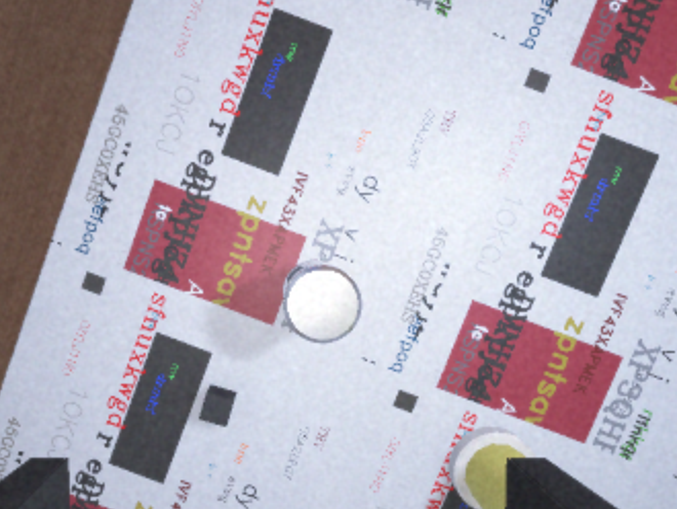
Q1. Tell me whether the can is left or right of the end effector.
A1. Right

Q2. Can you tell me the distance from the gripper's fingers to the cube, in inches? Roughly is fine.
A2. 16 inches

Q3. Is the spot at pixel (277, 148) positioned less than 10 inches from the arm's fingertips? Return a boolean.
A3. False

